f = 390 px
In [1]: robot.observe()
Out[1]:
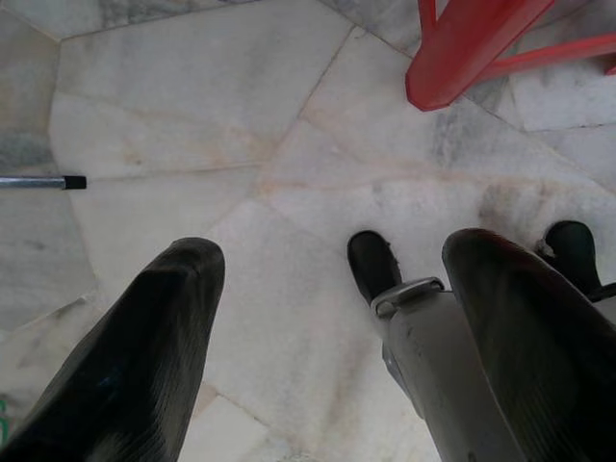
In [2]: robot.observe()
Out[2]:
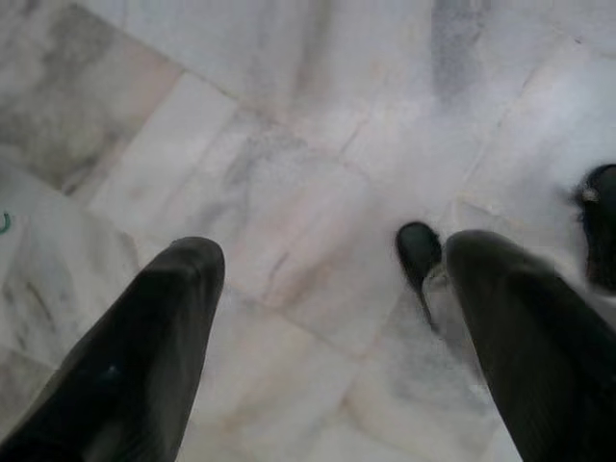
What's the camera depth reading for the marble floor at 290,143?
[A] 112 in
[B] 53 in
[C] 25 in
C

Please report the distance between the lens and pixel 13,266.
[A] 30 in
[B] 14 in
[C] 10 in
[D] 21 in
A

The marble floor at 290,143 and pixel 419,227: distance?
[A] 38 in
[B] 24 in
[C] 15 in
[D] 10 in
D

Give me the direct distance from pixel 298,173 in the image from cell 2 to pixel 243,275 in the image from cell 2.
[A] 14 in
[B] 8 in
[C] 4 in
B

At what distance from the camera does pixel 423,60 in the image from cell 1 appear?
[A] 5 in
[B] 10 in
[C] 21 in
C

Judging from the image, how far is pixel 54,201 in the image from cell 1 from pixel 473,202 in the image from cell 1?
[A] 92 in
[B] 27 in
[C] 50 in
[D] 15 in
B

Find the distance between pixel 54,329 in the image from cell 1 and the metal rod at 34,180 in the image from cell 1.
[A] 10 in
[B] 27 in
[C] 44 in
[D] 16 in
A

